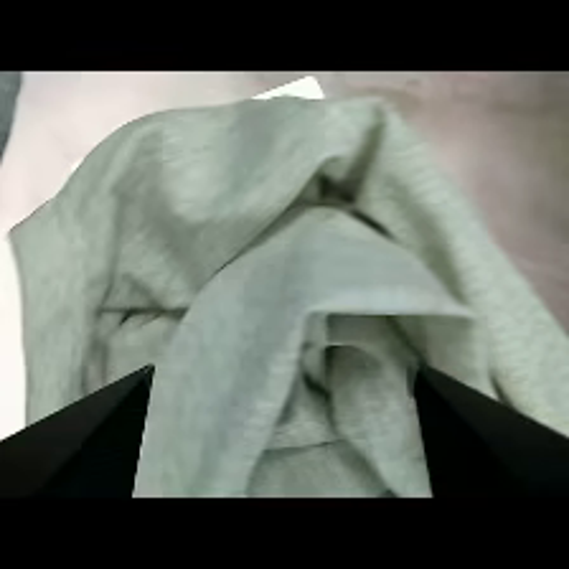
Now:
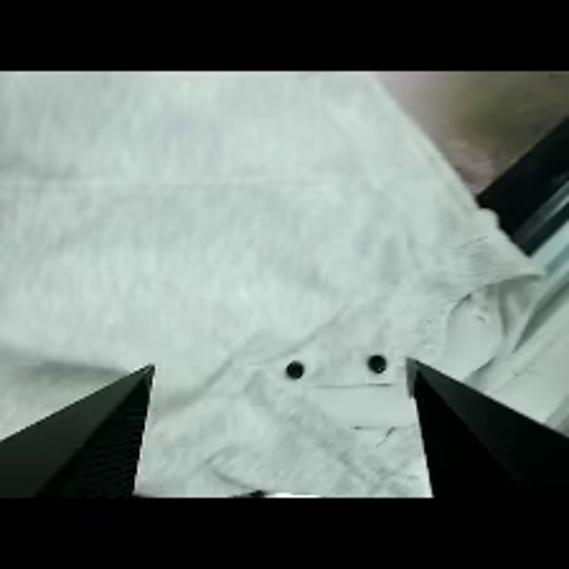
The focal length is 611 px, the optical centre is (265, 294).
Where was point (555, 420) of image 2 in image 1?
out of view
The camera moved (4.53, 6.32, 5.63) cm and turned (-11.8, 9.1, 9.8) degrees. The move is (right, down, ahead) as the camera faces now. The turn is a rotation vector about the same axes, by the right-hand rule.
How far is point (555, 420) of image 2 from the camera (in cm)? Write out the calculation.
Same point in image 1: out of view, so can't triangulate
Depth ≈ 47.7 cm
